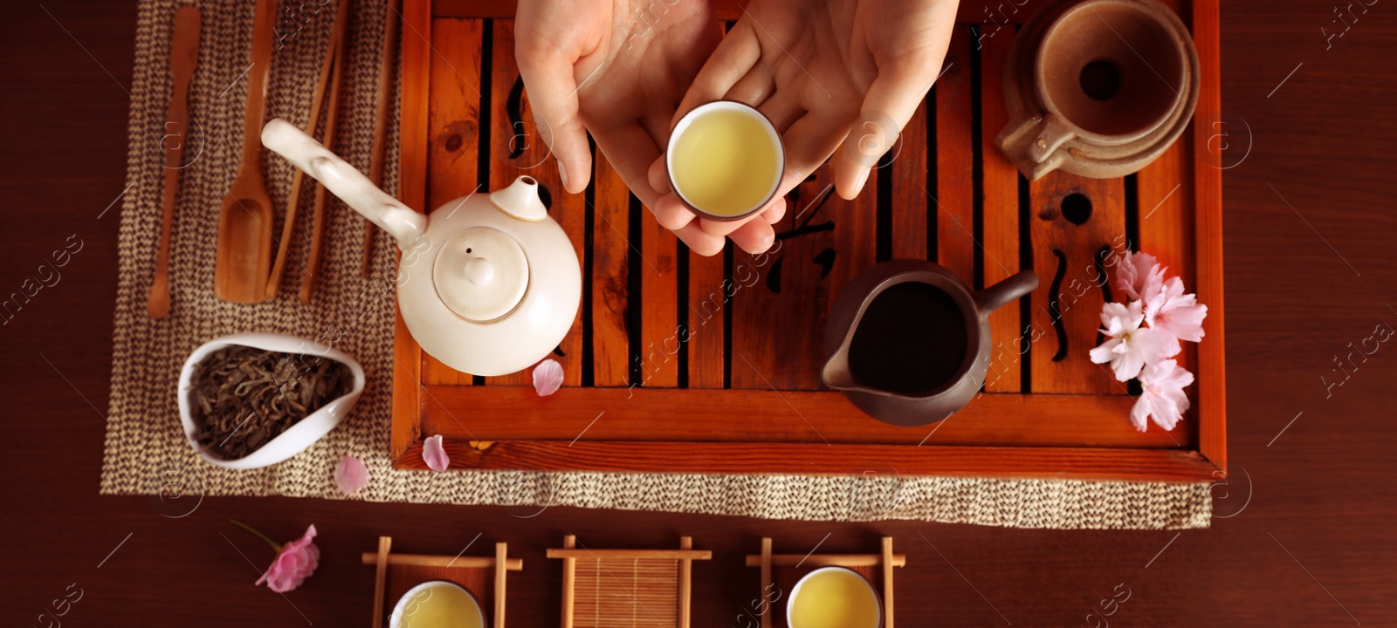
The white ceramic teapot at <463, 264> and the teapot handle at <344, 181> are 7.3 centimetres apart.
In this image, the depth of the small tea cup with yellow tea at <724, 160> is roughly 48.6 centimetres.
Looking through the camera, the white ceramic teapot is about 46.1 centimetres away.
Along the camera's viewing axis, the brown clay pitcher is 51.1 centimetres out.
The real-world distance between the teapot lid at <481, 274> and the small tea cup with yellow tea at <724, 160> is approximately 14.5 centimetres.
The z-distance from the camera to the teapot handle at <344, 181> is 45.3 centimetres.
